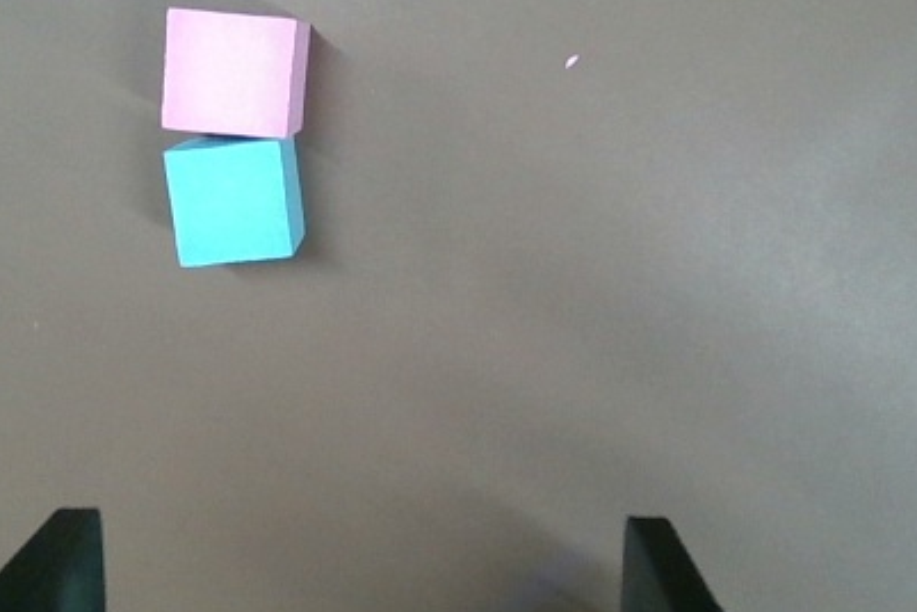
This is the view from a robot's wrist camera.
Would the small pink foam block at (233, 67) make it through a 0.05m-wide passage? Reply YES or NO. NO
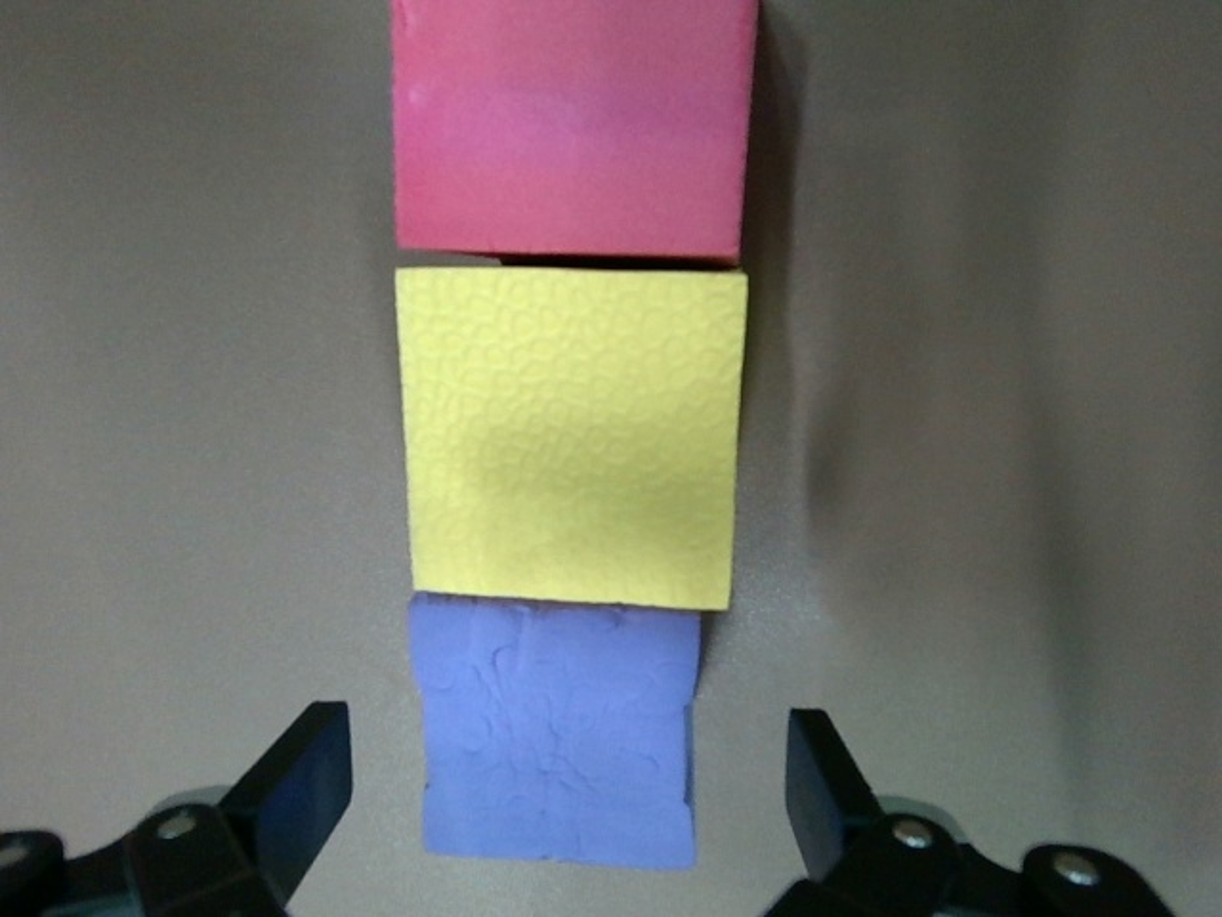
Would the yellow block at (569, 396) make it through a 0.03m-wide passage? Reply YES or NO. NO
